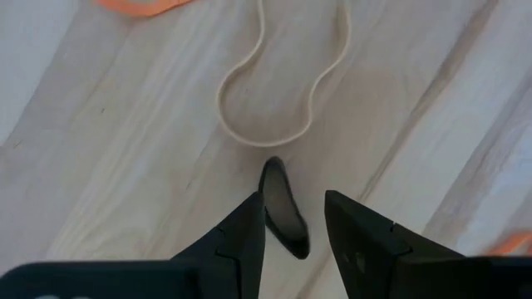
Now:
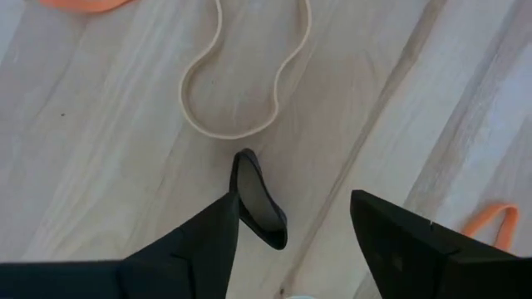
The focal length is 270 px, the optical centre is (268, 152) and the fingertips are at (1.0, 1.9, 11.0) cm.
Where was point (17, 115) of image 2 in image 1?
[59, 110]
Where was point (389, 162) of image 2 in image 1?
[415, 181]
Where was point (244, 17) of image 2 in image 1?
[285, 29]
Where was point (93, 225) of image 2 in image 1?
[118, 222]
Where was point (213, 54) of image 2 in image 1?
[251, 63]
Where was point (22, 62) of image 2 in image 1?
[69, 60]
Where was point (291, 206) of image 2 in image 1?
[313, 216]
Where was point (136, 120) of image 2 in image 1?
[171, 121]
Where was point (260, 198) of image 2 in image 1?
[285, 206]
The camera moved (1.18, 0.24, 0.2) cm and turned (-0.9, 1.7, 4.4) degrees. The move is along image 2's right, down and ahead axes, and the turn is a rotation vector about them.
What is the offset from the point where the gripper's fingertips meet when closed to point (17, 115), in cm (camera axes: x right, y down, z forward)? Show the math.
Match in image 1: (59, 110)
Lens distortion: small
Corrected for the turn = (59, 110) rotated by (0.9, -1.7, -4.4) degrees = (43, 121)
Disparity in x = 43 - 17 = 26 px
Pixels from centre = 43 - 268 = -225 px
Depth = (focal length × move right - pixels from centre × move ahead) / disparity = (270 × 1.18 - (-225) × 0.2) / 26 = (318.6 - (-45)) / 26 = 363.6 / 26 = 14.0 cm
Right of the camera ≈ -13.2 cm
Down from the camera ≈ -1.9 cm
Offset = (right, down, depth) - fingertips = (-13.2, -1.9, 14.0) - (1.0, 1.9, 11.0) = (-14.2, -3.8, 3.0) cm
Between the fingers? no
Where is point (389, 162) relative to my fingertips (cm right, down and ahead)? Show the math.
Match in image 1: (415, 181)
Lens distortion: small
Corrected for the turn = (415, 181) rotated by (0.9, -1.7, -4.4) degrees = (406, 165)
Disparity in x = 406 - 389 = 17 px
Pixels from centre = 406 - 268 = 138 px
Depth = (focal length × move right - pixels from centre × move ahead) / disparity = (270 × 1.18 - 138 × 0.2) / 17 = (318.6 - 27.6) / 17 = 291 / 17 = 17.1 cm
Right of the camera = (x - centre x) × depth / focal length = (389 - 268) × 17.1 / 270 = 7.7 cm
Down from the camera = (y - centre y) × depth / focal length = (162 - 152) × 17.1 / 270 = 0.6 cm
Offset = (right, down, depth) - fingertips = (7.7, 0.6, 17.1) - (1.0, 1.9, 11.0) = (6.7, -1.3, 6.1) cm
Between the fingers? no
